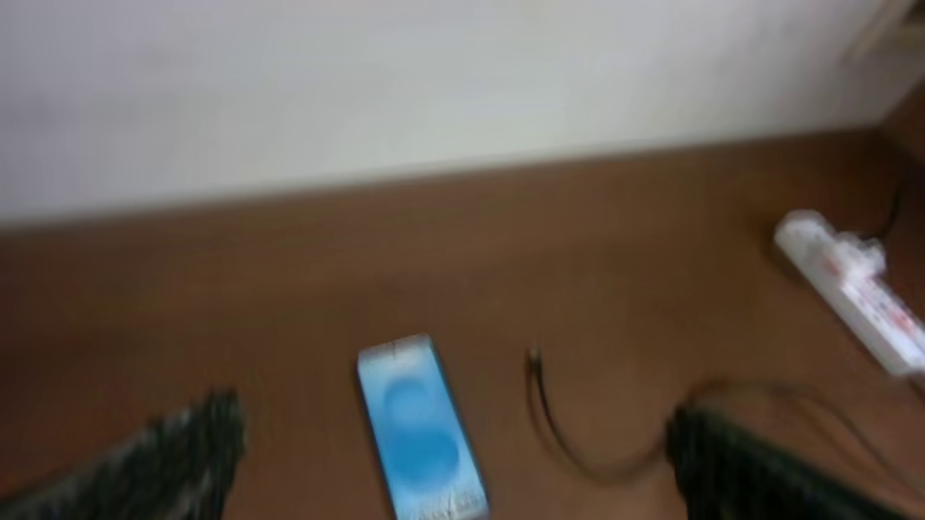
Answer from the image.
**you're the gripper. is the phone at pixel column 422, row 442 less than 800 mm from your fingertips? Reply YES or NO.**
YES

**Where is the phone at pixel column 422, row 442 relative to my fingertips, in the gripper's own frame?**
36 mm to the left, 252 mm down, 228 mm forward

